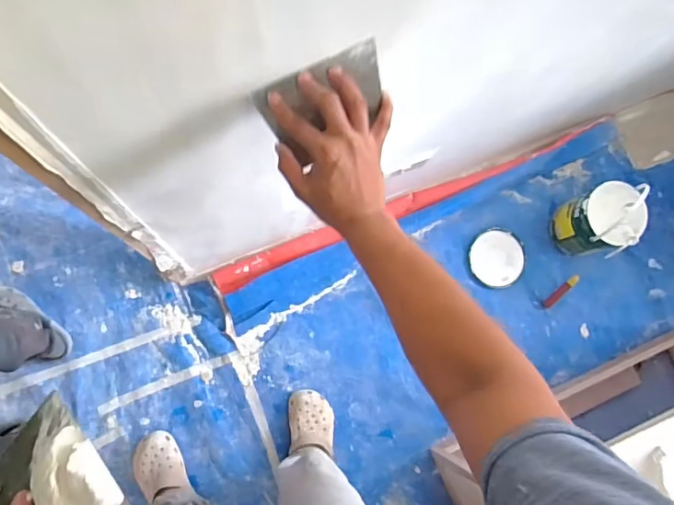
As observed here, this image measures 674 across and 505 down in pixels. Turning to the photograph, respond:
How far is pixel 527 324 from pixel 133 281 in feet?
3.544

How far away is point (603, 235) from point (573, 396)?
0.504 meters

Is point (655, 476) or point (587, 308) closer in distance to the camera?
point (655, 476)

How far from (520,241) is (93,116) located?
4.067ft

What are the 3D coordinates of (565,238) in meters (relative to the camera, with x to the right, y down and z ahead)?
(0.631, -0.032, 1.444)

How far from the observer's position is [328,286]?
55.34 inches

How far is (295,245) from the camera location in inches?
54.31

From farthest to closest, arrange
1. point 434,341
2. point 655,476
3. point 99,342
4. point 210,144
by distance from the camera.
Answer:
point 99,342, point 655,476, point 210,144, point 434,341

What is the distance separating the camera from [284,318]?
1.379 meters

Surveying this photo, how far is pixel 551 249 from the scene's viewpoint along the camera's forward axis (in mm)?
1476

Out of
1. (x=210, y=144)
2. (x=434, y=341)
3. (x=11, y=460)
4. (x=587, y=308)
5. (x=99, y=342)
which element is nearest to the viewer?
(x=11, y=460)

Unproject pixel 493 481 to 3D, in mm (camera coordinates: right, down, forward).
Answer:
(103, 151, 328)

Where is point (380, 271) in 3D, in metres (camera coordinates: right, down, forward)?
(0.044, 0.022, 0.523)

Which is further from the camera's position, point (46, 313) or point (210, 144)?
point (46, 313)

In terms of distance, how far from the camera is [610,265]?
1.440m

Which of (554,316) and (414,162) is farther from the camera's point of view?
(554,316)

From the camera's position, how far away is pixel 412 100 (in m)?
1.072

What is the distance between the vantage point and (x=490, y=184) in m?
1.447

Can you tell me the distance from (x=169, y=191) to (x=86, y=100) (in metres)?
0.278

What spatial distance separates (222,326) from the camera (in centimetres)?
135.1

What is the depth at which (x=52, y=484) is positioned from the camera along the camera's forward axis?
326 millimetres

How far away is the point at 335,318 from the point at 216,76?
0.925 m

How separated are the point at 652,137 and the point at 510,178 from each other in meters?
0.498
